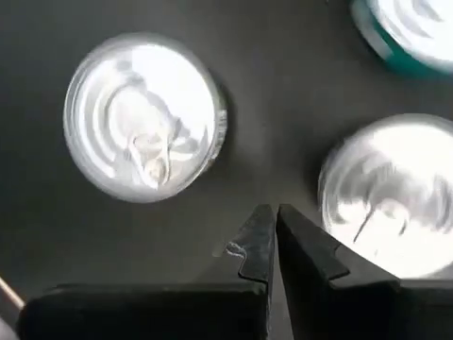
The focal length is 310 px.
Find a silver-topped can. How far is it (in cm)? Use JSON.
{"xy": [146, 117], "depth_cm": 16.4}
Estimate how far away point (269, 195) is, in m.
0.194
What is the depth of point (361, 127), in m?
0.182
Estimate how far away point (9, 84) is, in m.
0.204
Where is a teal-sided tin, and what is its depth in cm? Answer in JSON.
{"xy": [446, 37], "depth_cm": 14.1}
